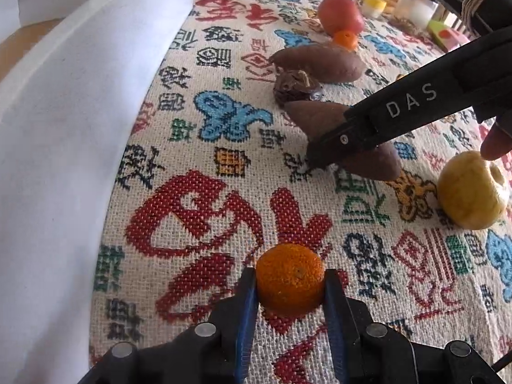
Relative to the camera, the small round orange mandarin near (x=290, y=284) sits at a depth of 10 centimeters.
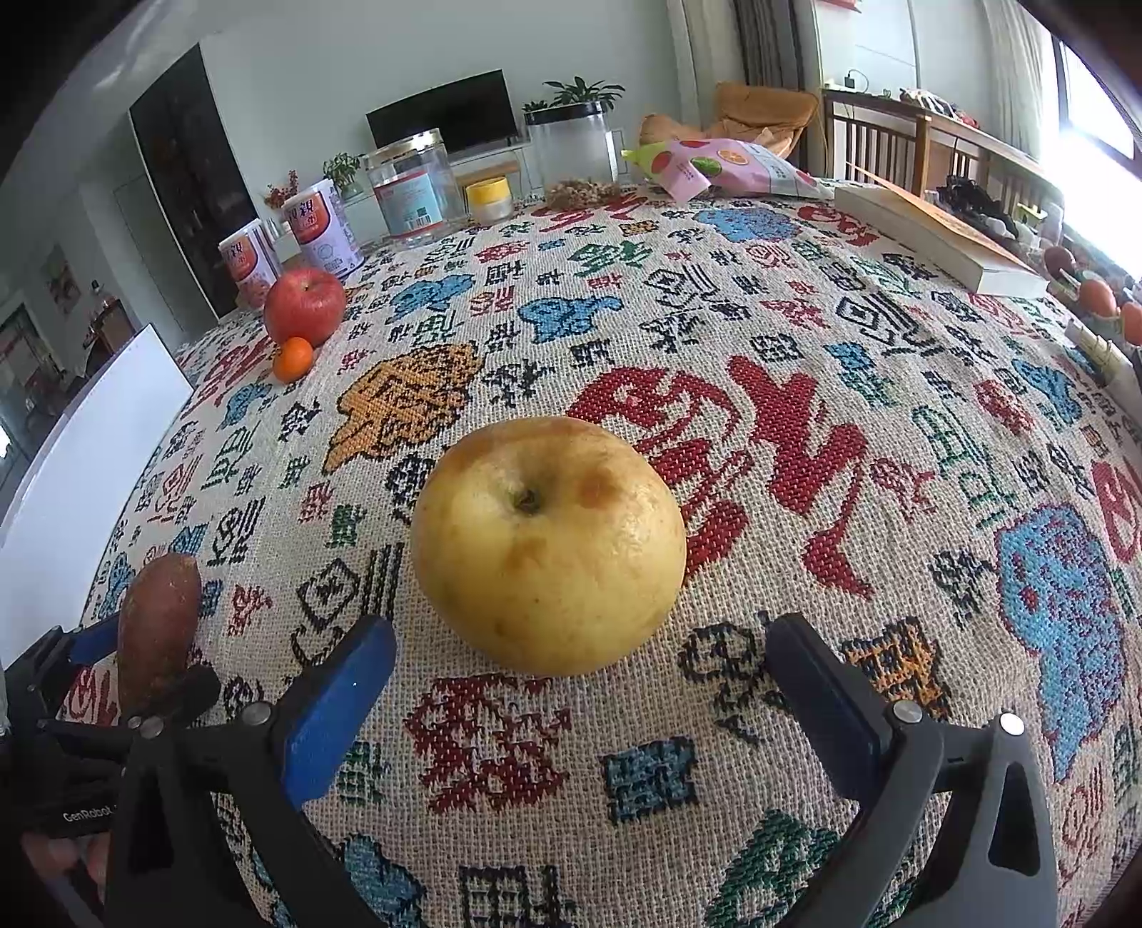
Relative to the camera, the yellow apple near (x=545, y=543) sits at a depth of 9 centimeters.
